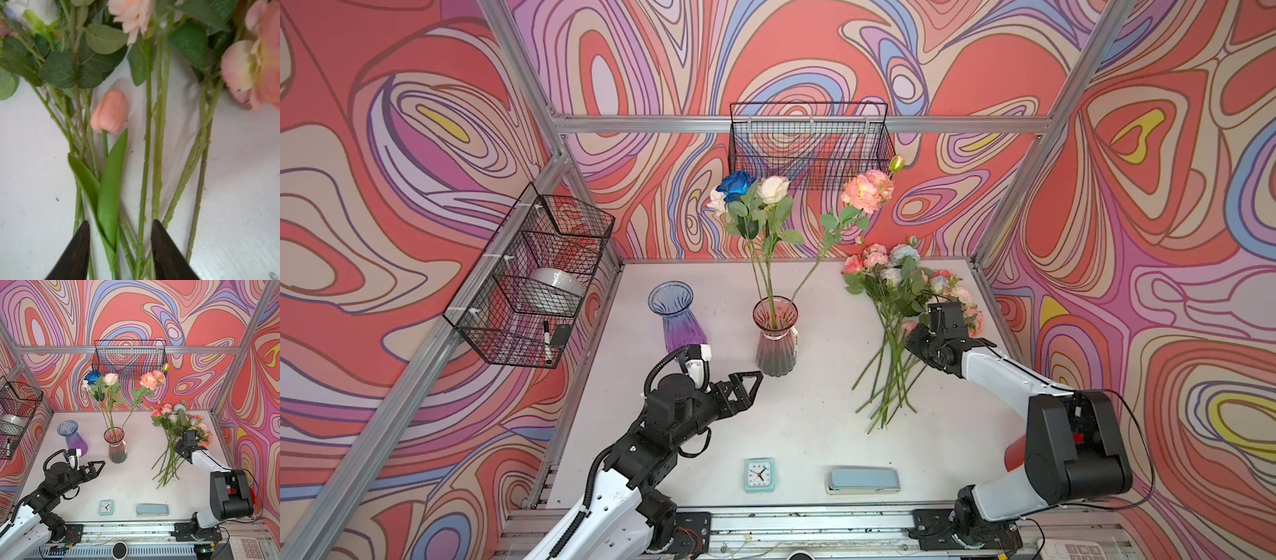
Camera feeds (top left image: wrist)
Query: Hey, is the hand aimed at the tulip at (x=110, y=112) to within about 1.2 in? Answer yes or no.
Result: No
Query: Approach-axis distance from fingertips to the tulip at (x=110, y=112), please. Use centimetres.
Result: 8.4 cm
